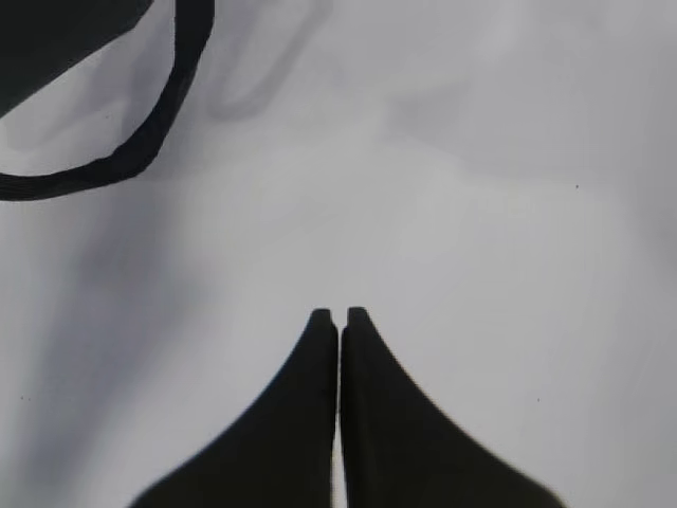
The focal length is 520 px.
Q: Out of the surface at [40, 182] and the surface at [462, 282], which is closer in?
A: the surface at [462, 282]
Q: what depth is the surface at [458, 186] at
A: 33.1cm
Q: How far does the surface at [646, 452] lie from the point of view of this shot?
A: 28.0cm
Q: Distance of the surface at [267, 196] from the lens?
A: 34.9cm
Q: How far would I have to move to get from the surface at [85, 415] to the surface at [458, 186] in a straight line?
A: 27.7cm
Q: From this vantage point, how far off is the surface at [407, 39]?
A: 36.2cm
